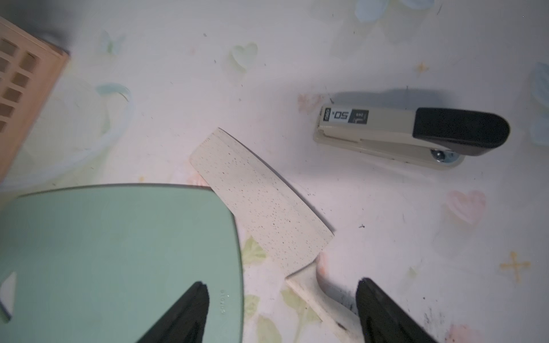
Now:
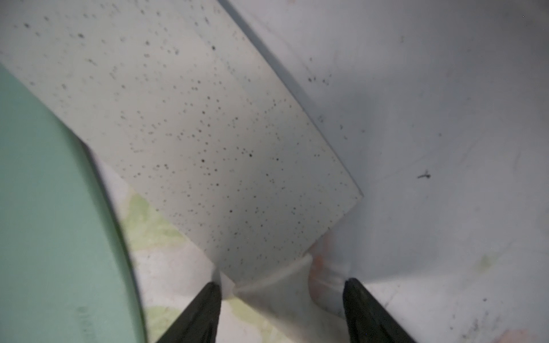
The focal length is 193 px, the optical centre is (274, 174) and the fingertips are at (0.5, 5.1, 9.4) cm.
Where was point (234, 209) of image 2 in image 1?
[284, 241]
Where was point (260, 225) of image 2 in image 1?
[294, 248]
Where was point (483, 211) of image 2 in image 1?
[398, 243]
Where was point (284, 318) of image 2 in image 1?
[306, 290]
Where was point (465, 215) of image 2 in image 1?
[389, 245]
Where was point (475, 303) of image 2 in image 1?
[419, 301]
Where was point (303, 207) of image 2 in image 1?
[310, 240]
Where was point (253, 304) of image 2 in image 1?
[293, 283]
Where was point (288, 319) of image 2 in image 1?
[308, 290]
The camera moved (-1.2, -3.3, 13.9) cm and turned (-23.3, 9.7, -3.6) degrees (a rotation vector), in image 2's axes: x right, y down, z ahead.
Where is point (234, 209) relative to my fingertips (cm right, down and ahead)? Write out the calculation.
Match in image 1: (284, 241)
Lens distortion: small, but non-square pixels can throw off triangulation
Estimated depth ≈ 8.3 cm
Right of the camera = (x − centre x) × depth / focal length = (234 − 274) × 8.3 / 193 = -1.7 cm
Down from the camera = (y − centre y) × depth / focal length = (209 − 174) × 8.3 / 193 = 1.5 cm
Offset = (right, down, depth) − fingertips = (-1.7, 1.5, 8.3) − (0.5, 5.1, 9.4) = (-2.2, -3.6, -1.1) cm
Would closing now pinch that exact spot? no
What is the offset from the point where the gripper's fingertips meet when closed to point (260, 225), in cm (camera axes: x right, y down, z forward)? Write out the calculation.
Match in image 1: (294, 248)
Lens distortion: small, but non-square pixels can throw off triangulation
Estimated depth ≈ 8.7 cm
Right of the camera = (x − centre x) × depth / focal length = (260 − 274) × 8.7 / 193 = -0.6 cm
Down from the camera = (y − centre y) × depth / focal length = (225 − 174) × 8.7 / 193 = 2.3 cm
Offset = (right, down, depth) − fingertips = (-0.6, 2.3, 8.7) − (0.5, 5.1, 9.4) = (-1.1, -2.8, -0.7) cm
Would closing now pinch that exact spot? no
